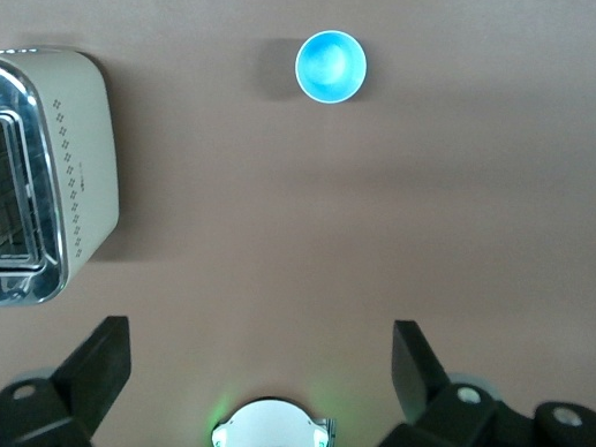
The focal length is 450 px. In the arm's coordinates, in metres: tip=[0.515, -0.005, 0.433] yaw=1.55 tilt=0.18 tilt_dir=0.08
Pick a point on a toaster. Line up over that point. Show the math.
Toaster: at (22, 115)
Where the gripper would land: (276, 136)
Gap right in the image: about -0.224 m
Gap up in the image: about 0.054 m
Image right, in the arm's axes = (cos(yaw), sin(yaw)) = (cos(1.55), sin(1.55)) = (0.021, 1.000)
Image up, in the arm's axes = (-sin(yaw), cos(yaw)) = (-1.000, 0.021)
Move = gap right * image right + gap up * image up = -0.224 * (0.021, 1.000) + 0.054 * (-1.000, 0.021) = (-0.059, -0.223) m
New position = tip + move = (0.515, -0.005) + (-0.059, -0.223) = (0.456, -0.228) m
Length of the move = sqrt((-0.059)^2 + (-0.223)^2) = 0.231 m
Already lined up (within 0.02 m)? 0.231 >= 0.02, so no
